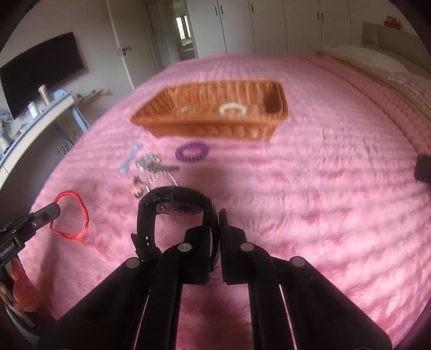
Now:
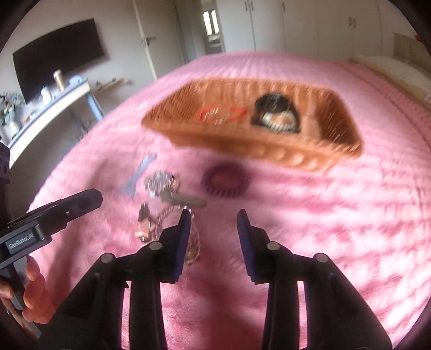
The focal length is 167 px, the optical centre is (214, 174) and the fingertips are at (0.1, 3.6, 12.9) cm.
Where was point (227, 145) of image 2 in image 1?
[192, 130]
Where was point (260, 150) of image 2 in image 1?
[214, 130]
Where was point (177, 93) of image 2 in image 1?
[155, 98]
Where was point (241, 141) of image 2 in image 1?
[199, 124]
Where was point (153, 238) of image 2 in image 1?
[145, 193]
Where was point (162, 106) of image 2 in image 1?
[144, 109]
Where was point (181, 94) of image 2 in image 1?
[158, 98]
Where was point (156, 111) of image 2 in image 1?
[139, 113]
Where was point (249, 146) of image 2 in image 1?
[206, 128]
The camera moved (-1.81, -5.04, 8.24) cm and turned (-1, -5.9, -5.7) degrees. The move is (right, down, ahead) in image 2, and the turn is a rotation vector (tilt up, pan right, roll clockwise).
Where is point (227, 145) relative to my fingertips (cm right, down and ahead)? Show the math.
Match in image 1: (192, 130)
Lens distortion: too large to triangulate
Depth: about 19.8 cm
Right of the camera = (x - centre x) * depth / focal length = (227 - 214) * 19.8 / 167 = 1.5 cm
Down from the camera = (y - centre y) * depth / focal length = (145 - 174) * 19.8 / 167 = -3.4 cm
Offset = (right, down, depth) - fingertips = (1.5, -3.4, 19.8) - (0.1, 3.6, 12.9) = (1.4, -7.0, 6.9) cm
Would the fingertips close on that exact spot? no
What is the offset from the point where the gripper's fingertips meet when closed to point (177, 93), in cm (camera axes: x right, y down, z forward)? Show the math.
Match in image 1: (155, 98)
Lens distortion: too large to triangulate
Depth: about 27.7 cm
Right of the camera: about -6.9 cm
Down from the camera: about -15.0 cm
Offset = (right, down, depth) - fingertips = (-6.9, -15.0, 27.7) - (0.1, 3.6, 12.9) = (-7.0, -18.6, 14.8) cm
Would the fingertips close on that exact spot? no
